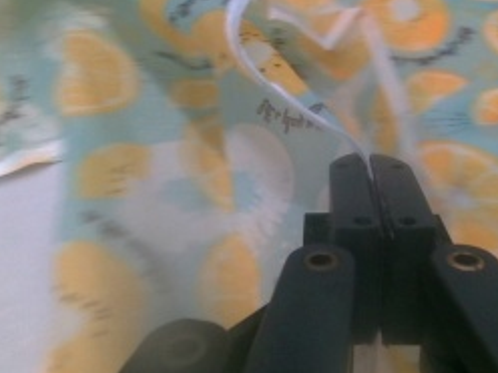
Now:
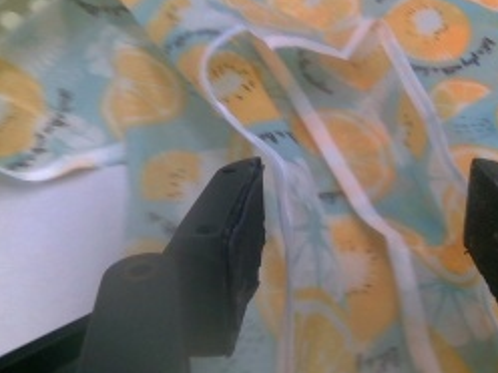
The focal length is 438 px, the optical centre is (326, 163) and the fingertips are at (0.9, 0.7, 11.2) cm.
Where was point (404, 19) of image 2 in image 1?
[380, 6]
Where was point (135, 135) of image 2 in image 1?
[76, 127]
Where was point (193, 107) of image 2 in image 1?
[145, 96]
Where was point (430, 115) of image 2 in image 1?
[405, 109]
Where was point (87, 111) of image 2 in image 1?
[41, 100]
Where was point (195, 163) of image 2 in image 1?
[144, 157]
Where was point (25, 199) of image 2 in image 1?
out of view
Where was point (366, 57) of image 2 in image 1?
[347, 46]
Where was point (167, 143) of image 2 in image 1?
[112, 136]
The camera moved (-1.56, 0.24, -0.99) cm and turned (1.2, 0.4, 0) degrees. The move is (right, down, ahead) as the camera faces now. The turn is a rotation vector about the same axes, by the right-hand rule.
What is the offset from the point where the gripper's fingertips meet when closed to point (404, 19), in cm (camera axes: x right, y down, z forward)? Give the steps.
Match in image 1: (380, 6)
Lens distortion: small
With the camera's turn undone = (380, 6) rotated by (-1.2, -0.4, 0) degrees = (377, 16)
Disparity in x = 377 - 404 = -27 px
Pixels from centre = 377 - 326 = 51 px
Depth = (focal length * move right - pixels from centre * move ahead) / disparity = (438 * (-1.56) - 51 * (-0.99)) / (-27) = (-683.28 - (-50.49)) / (-27) = -632.79 / (-27) = 23.4 cm
Right of the camera = (x - centre x) * depth / focal length = (404 - 326) * 23.4 / 438 = 4.2 cm
Down from the camera = (y - centre y) * depth / focal length = (19 - 163) * 23.4 / 438 = -7.7 cm
From the fingertips = (right, down, depth) - fingertips = (4.2, -7.7, 23.4) - (0.9, 0.7, 11.2) = (3.3, -8.4, 12.2) cm
If I closed now, would that point be between the fingertips? no
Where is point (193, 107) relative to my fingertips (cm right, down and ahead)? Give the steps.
Match in image 1: (145, 96)
Lens distortion: small
With the camera's turn undone = (145, 96) rotated by (-1.2, -0.4, 0) degrees = (142, 105)
Disparity in x = 142 - 193 = -51 px
Pixels from centre = 142 - 326 = -184 px
Depth = (focal length * move right - pixels from centre * move ahead) / disparity = (438 * (-1.56) - (-184) * (-0.99)) / (-51) = (-683.28 - 182.16) / (-51) = -865.44 / (-51) = 17.0 cm
Right of the camera = (x - centre x) * depth / focal length = (193 - 326) * 17.0 / 438 = -5.2 cm
Down from the camera = (y - centre y) * depth / focal length = (107 - 163) * 17.0 / 438 = -2.2 cm
From the fingertips = (right, down, depth) - fingertips = (-5.2, -2.2, 17.0) - (0.9, 0.7, 11.2) = (-6.1, -2.9, 5.8) cm
If I closed now, would that point be between the fingertips? no
